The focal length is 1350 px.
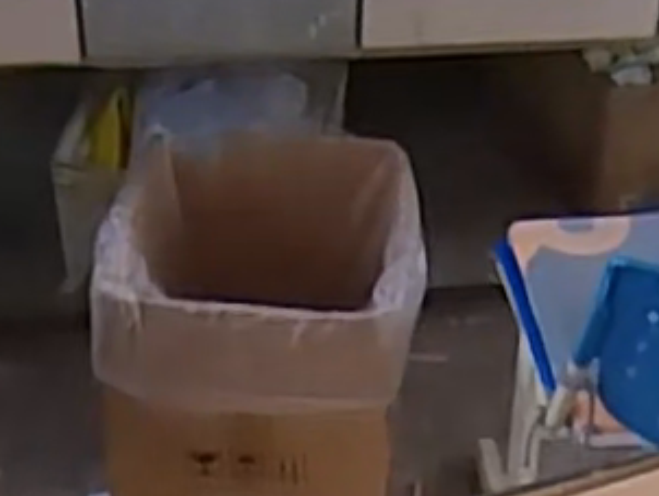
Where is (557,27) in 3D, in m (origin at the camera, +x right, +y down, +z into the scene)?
(0.327, -0.316, 1.915)

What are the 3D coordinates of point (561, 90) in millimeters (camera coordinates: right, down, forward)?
(425, -287, 2446)

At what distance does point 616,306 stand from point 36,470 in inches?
42.77

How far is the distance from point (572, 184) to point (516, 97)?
0.643 ft

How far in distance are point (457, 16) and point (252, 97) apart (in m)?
0.484

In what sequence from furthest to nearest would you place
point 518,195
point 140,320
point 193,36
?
point 518,195 → point 193,36 → point 140,320

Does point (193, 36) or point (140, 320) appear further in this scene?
point (193, 36)

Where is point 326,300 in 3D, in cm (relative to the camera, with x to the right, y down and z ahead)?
(-0.4, 7.3, 192.2)

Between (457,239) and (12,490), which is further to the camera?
(457,239)

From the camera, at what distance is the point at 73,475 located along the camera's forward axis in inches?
80.55

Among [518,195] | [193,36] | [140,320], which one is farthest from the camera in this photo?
[518,195]

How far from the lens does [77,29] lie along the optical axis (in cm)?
181.4

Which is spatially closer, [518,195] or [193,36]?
[193,36]

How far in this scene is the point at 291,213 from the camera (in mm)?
1891

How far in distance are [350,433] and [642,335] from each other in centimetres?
53.9

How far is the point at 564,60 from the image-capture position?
2.420m

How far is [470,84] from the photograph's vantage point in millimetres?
2501

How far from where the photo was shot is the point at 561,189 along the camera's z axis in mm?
2520

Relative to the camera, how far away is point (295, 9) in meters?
1.828

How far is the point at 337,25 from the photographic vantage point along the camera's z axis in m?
1.851

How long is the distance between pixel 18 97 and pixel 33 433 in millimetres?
507

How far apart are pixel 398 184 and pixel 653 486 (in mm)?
1067

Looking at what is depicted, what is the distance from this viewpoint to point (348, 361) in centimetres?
160.1
